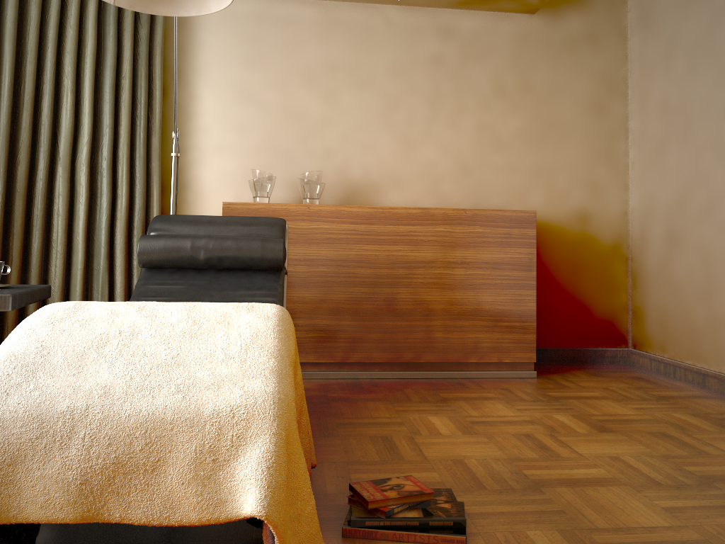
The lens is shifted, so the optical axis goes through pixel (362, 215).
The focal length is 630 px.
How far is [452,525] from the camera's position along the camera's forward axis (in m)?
1.43

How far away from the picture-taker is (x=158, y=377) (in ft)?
3.94

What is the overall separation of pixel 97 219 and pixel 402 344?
1.68m

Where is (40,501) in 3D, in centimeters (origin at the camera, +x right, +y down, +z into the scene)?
(-53, 47, 104)

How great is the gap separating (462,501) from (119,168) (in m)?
2.39

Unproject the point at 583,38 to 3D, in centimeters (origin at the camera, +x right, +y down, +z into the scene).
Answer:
(140, -112, 396)

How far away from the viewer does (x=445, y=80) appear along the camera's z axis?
3833 millimetres

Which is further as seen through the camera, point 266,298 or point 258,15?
point 258,15

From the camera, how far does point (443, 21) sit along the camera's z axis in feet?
12.6

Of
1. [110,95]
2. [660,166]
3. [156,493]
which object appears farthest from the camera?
[660,166]

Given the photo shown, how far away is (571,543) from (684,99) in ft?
9.01

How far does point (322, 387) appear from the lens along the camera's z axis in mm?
3018

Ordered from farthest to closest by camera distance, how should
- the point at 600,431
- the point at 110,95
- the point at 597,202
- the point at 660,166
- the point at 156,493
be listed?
the point at 597,202
the point at 660,166
the point at 110,95
the point at 600,431
the point at 156,493

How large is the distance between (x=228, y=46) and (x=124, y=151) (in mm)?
920

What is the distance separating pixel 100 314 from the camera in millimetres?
1426

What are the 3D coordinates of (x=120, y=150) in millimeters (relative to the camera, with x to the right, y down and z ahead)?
(-1245, -335, 3220)

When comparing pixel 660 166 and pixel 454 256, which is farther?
pixel 660 166

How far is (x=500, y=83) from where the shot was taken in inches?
153

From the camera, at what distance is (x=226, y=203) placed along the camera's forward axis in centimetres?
320

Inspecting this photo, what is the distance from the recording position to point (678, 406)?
275 centimetres

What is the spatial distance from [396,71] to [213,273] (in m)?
1.90

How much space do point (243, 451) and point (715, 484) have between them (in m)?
1.46

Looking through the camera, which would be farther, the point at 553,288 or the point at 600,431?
the point at 553,288
